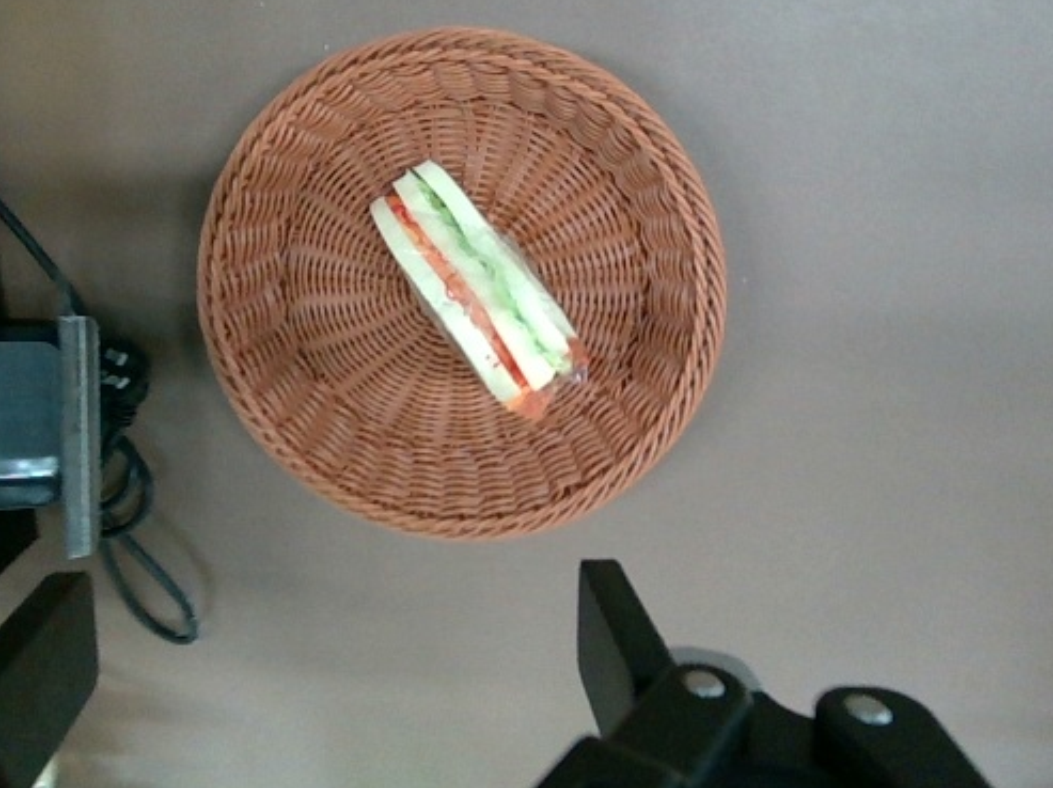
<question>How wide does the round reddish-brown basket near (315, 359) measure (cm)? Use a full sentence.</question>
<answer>The span of the round reddish-brown basket near (315, 359) from edge to edge is 28.9 centimetres.</answer>
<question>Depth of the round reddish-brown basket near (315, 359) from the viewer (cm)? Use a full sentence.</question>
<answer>The round reddish-brown basket near (315, 359) sits 51.8 centimetres from the camera.</answer>
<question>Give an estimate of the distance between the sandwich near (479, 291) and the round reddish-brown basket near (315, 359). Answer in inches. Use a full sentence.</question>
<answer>The sandwich near (479, 291) and the round reddish-brown basket near (315, 359) sit about 6.0 inches from each other.</answer>
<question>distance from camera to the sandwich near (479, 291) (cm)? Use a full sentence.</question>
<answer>The camera sees the sandwich near (479, 291) at a depth of 41.1 centimetres.</answer>
